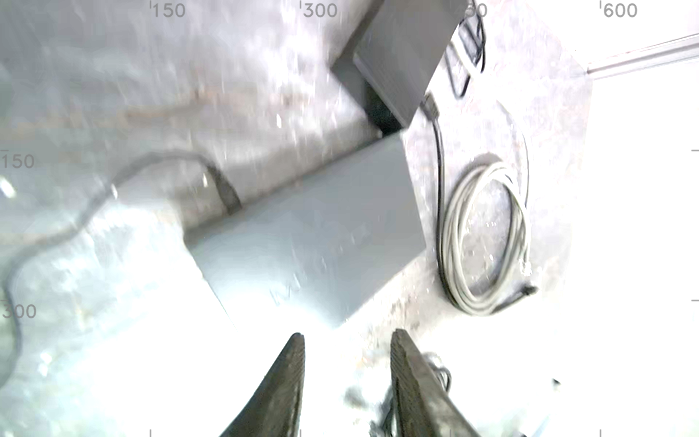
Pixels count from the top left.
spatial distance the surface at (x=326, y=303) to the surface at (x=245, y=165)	10.3 centimeters.
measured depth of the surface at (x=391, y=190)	19.6 centimeters.
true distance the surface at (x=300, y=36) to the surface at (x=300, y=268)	14.6 centimeters.
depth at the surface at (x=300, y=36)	16.7 centimeters.
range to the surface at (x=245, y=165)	15.6 centimeters.
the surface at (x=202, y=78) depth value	13.8 centimeters.
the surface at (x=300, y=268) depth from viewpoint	15.8 centimeters.
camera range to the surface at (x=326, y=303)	17.3 centimeters.
